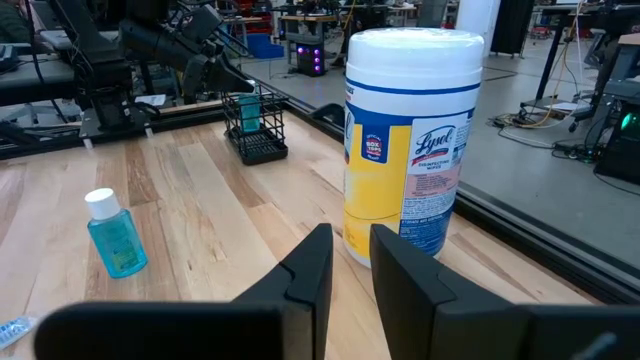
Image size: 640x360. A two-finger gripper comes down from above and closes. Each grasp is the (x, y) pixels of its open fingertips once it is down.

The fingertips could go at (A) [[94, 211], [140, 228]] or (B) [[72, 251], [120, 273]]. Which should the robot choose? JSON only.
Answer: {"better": "A", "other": "misses"}

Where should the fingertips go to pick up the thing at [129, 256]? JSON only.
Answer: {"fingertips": [[90, 246], [127, 201]]}

